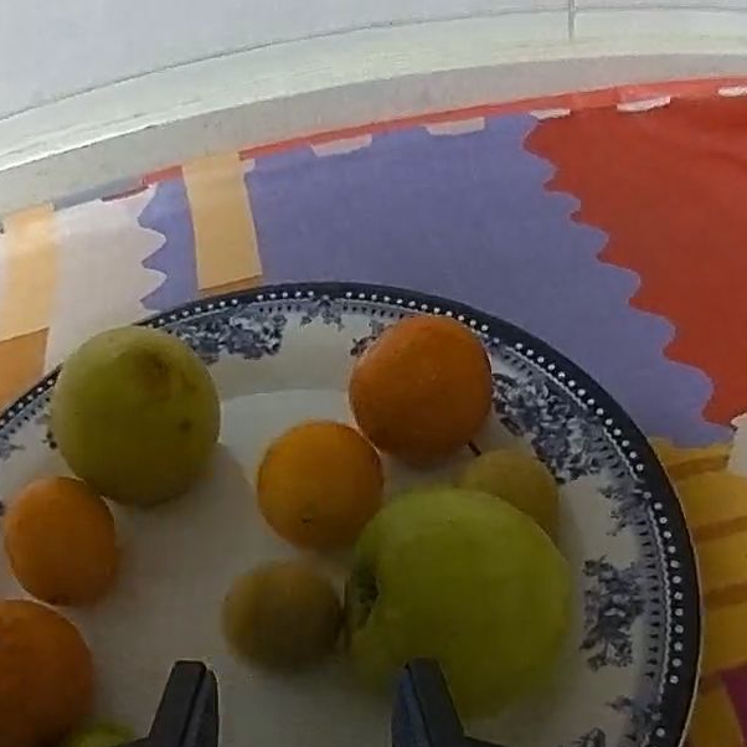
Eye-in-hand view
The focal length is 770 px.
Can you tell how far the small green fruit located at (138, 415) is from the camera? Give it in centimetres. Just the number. 19.4
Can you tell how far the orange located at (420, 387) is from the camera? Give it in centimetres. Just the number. 19.0
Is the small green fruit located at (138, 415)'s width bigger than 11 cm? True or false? False
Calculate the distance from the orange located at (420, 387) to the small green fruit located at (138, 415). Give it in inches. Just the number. 2.8
